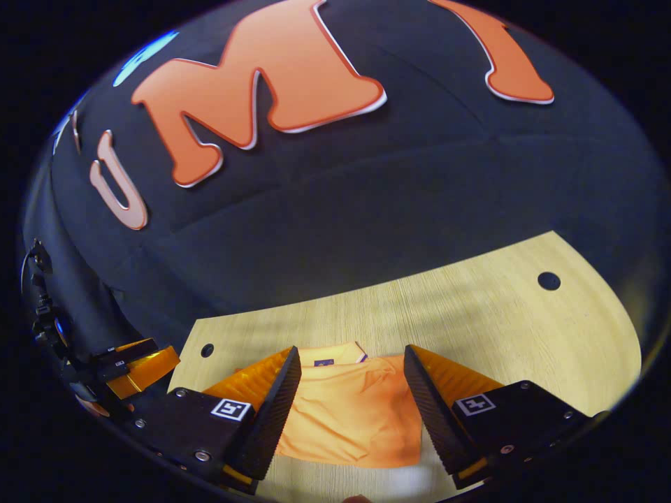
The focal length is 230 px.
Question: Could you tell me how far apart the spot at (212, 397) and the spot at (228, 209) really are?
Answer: The 3D distance between the spot at (212, 397) and the spot at (228, 209) comes to 35.3 cm.

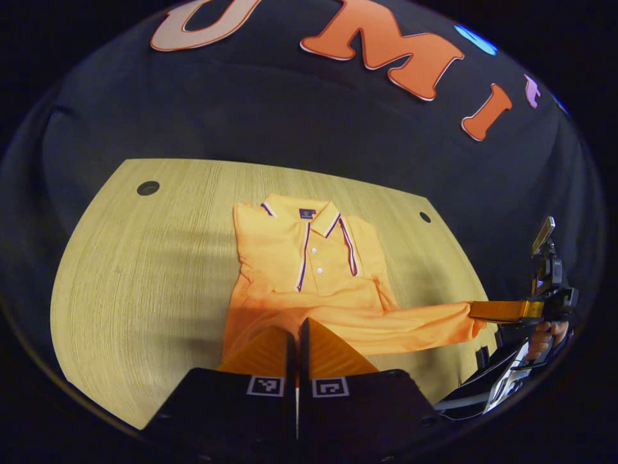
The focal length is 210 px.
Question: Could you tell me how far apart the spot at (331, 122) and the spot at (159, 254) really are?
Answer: The 3D distance between the spot at (331, 122) and the spot at (159, 254) comes to 50.4 cm.

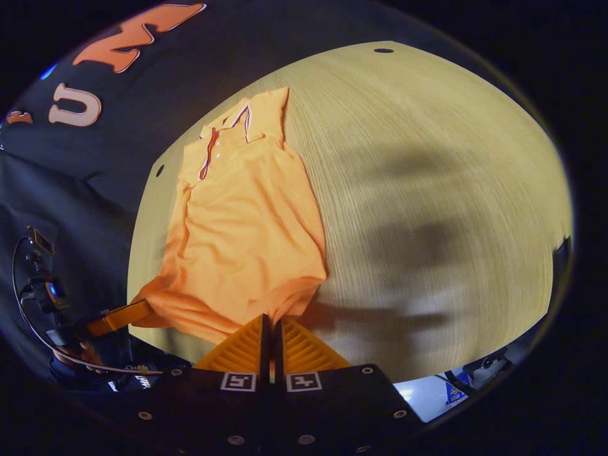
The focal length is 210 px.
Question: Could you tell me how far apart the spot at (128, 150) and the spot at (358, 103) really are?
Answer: The 3D distance between the spot at (128, 150) and the spot at (358, 103) comes to 85.2 cm.

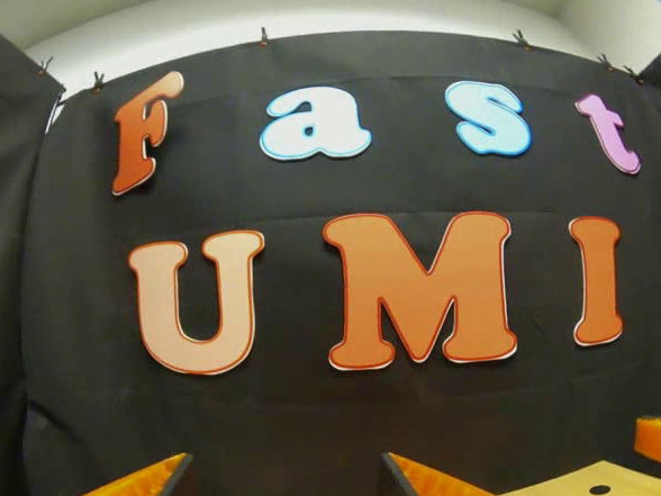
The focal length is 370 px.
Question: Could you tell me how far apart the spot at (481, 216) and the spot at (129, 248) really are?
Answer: The 3D distance between the spot at (481, 216) and the spot at (129, 248) comes to 75.7 cm.

